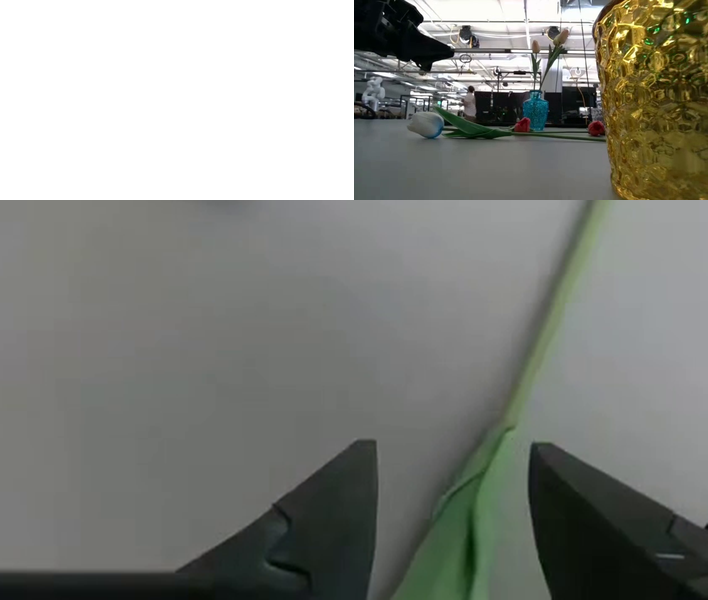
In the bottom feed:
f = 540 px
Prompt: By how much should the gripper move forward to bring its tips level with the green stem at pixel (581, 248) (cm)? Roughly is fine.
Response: 4 centimetres

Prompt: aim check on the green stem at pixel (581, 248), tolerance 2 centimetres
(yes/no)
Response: No

